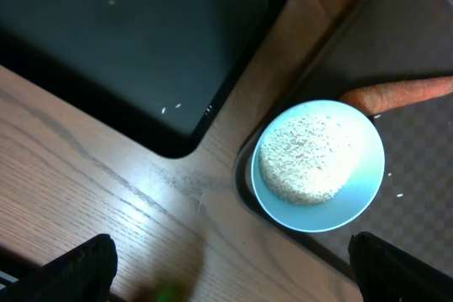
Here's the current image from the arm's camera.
Query: To drag the black tray seen at <403, 39> away from the centre of the photo, which way should it be pulled, right or left?
Result: right
Query: If the image were mistakenly rotated a full 360 degrees, which side of centre would the bowl seen at <321, 217> land on, left or right?
Result: right
